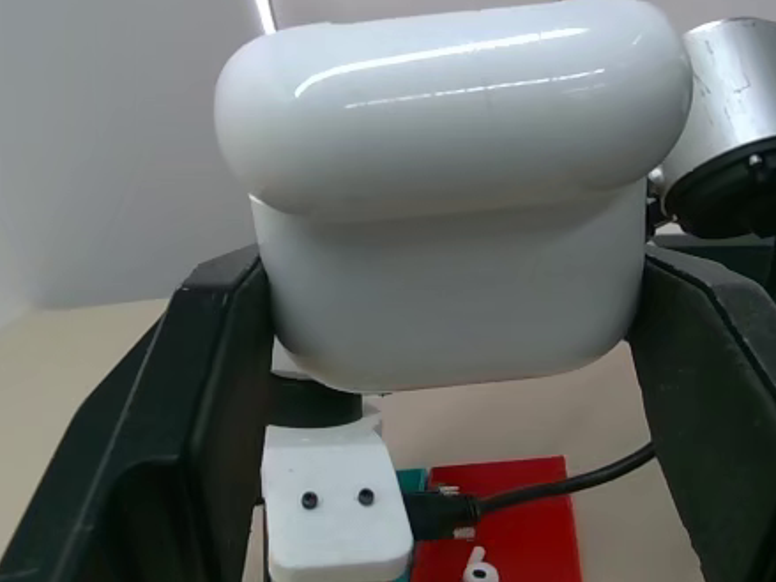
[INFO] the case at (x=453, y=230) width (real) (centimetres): 4.6
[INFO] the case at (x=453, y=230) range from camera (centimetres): 8.4
